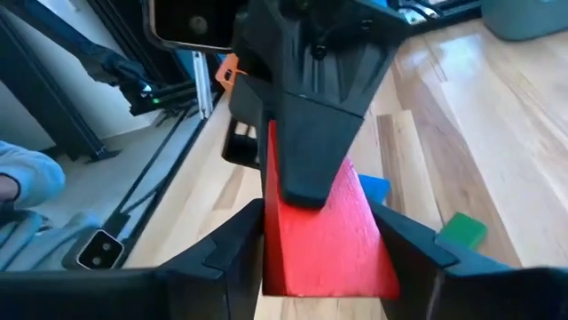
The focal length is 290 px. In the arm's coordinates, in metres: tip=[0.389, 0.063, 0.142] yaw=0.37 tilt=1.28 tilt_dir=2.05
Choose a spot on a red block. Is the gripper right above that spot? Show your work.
Red block: at (321, 233)
Where the gripper would land: (317, 209)
Error right in the picture ~ 0.004 m
Error up in the picture ~ -0.024 m
Picture right, in the arm's axes = (cos(yaw), sin(yaw)) = (cos(0.37), sin(0.37)) = (0.932, 0.362)
Picture up, in the arm's axes = (-sin(yaw), cos(yaw)) = (-0.362, 0.932)
Move = error right * picture right + error up * picture up = 0.004 * (0.932, 0.362) + (-0.024) * (-0.362, 0.932) = (0.012, -0.021) m
Goal = tip + move = (0.389, 0.063) + (0.012, -0.021) = (0.401, 0.042) m
Distance to move = sqrt(0.012**2 + (-0.021)**2) = 0.024 m
Lined up (within 0.02 m)? 0.024 >= 0.02, so no
